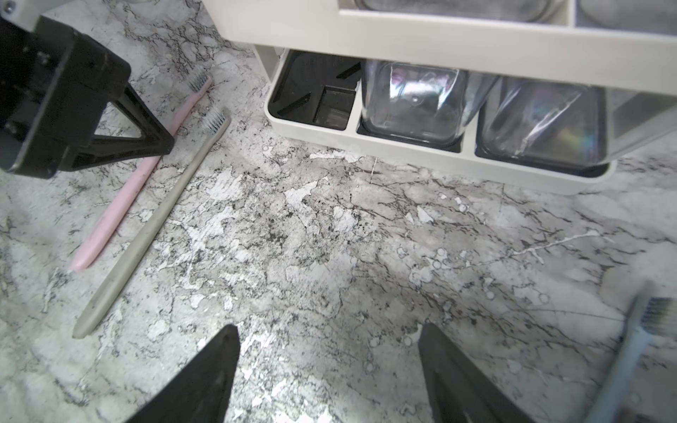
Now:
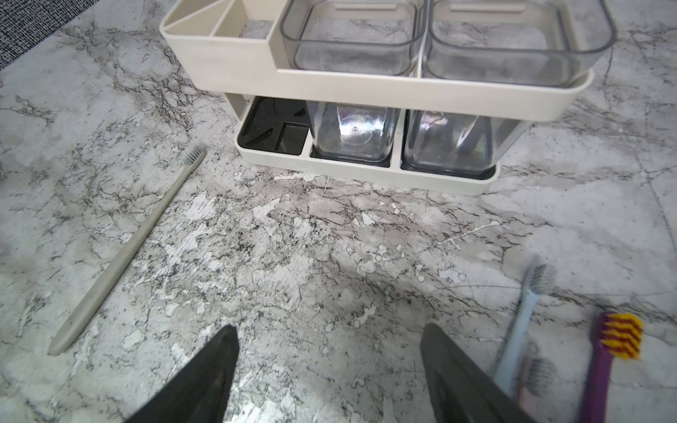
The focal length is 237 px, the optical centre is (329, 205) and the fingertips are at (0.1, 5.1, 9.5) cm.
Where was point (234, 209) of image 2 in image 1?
[263, 190]
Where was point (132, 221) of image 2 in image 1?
[152, 197]
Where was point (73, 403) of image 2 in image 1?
[101, 389]
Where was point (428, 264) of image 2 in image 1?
[500, 278]
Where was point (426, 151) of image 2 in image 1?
[513, 134]
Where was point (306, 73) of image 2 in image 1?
[382, 14]
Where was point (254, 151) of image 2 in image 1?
[288, 122]
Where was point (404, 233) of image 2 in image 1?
[471, 237]
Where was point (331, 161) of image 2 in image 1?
[382, 140]
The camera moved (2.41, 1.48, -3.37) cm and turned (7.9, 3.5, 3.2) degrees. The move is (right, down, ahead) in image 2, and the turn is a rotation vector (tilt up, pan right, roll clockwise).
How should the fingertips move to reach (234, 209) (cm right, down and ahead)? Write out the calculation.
Match in image 1: (263, 190)
Lens distortion: small, but non-square pixels can throw off triangulation
Estimated depth ≈ 21.6 cm
Right of the camera = (x - centre x) * depth / focal length = (234 - 329) * 21.6 / 237 = -8.7 cm
Down from the camera = (y - centre y) * depth / focal length = (209 - 205) * 21.6 / 237 = 0.4 cm
Offset = (right, down, depth) - fingertips = (-8.7, 0.4, 21.6) - (0.1, 5.1, 9.5) = (-8.8, -4.7, 12.1) cm
Between the fingers? no
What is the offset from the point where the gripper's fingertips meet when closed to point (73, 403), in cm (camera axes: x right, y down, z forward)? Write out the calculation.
Match in image 1: (101, 389)
Lens distortion: small
Corrected for the turn = (101, 389) rotated by (-7.9, -3.5, -3.2) degrees = (49, 481)
Disparity in y = 481 - 403 = 78 px
Pixels from centre = 481 - 205 = 276 px
Depth = (focal length * move down - pixels from centre * move ahead) / disparity = (237 * 1.48 - 276 * (-3.37)) / 78 = (350.76 - (-930.12)) / 78 = 1280.88 / 78 = 16.4 cm
Right of the camera ≈ -17.7 cm
Down from the camera ≈ 12.8 cm
Offset = (right, down, depth) - fingertips = (-17.7, 12.8, 16.4) - (0.1, 5.1, 9.5) = (-17.8, 7.7, 6.9) cm
Between the fingers? no
